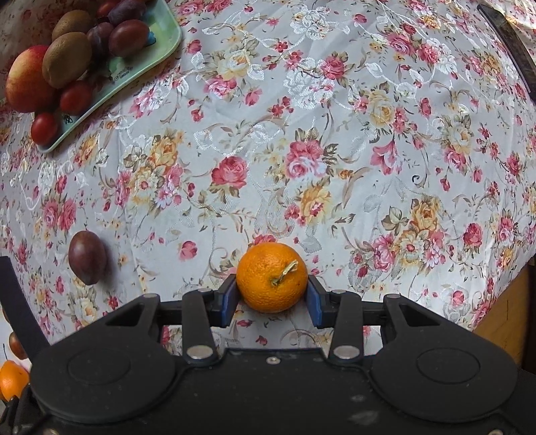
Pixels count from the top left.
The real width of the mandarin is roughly 37 millimeters.
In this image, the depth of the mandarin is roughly 119 millimeters.
